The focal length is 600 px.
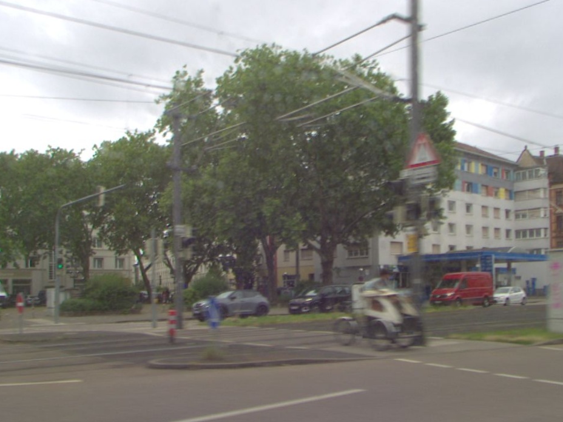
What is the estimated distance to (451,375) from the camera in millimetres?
9262

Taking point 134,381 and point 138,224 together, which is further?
point 138,224

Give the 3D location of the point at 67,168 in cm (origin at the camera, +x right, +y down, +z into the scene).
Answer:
(-2311, -436, 6444)

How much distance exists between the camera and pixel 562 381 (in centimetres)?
902

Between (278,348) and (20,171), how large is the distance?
55590 mm

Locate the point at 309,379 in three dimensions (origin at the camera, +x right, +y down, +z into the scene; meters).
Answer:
(0.43, 2.46, 8.87)

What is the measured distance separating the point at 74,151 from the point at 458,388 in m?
62.7

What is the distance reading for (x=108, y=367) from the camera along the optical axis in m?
10.1

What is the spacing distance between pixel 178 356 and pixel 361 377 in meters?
3.80

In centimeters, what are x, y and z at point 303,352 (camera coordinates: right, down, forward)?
(44, 271, 1168)

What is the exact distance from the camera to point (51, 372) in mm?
9529

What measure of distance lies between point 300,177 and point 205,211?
41.8 ft

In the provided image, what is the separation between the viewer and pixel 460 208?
80.3 metres

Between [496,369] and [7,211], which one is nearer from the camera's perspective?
[496,369]

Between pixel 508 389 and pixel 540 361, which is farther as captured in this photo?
pixel 540 361

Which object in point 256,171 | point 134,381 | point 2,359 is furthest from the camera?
point 256,171

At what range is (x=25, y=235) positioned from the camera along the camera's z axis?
66735 millimetres

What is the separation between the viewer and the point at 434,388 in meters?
8.21

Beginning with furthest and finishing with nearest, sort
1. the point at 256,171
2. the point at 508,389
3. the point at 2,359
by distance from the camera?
the point at 256,171 > the point at 2,359 > the point at 508,389

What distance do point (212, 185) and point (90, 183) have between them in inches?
908

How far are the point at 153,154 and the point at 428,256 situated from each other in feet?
105

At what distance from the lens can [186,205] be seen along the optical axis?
4773 centimetres

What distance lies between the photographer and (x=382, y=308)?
12532mm
